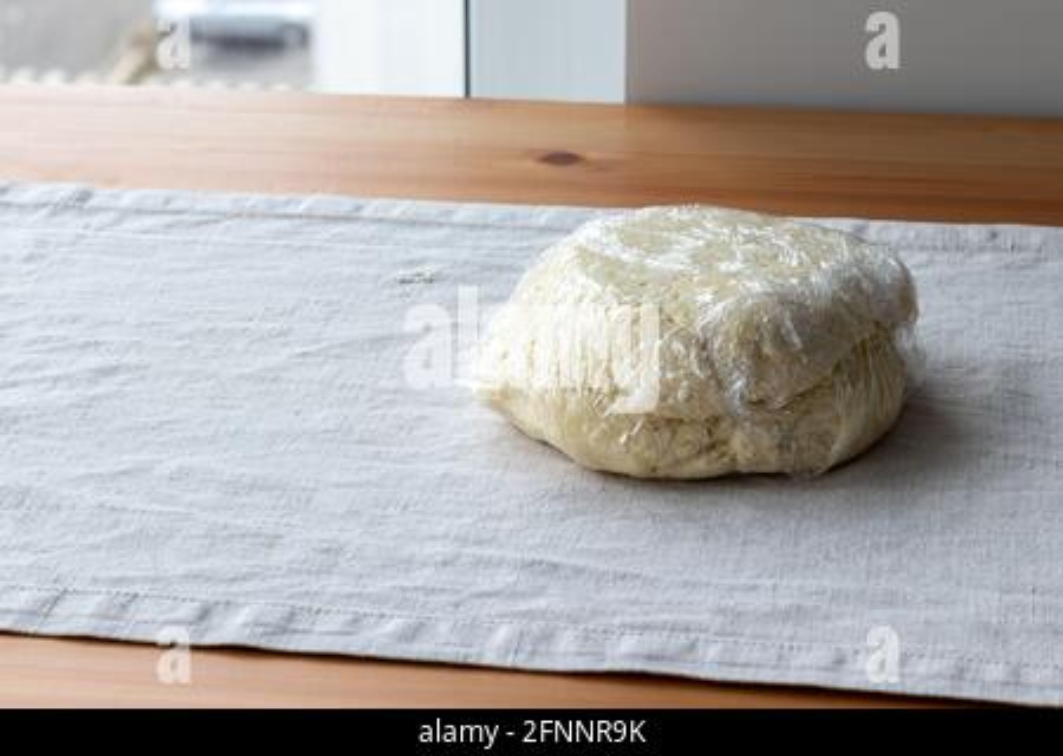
(1) What is the true length of the plastic wrap, not its size in pixels, in meters?
Solution: 0.17 m
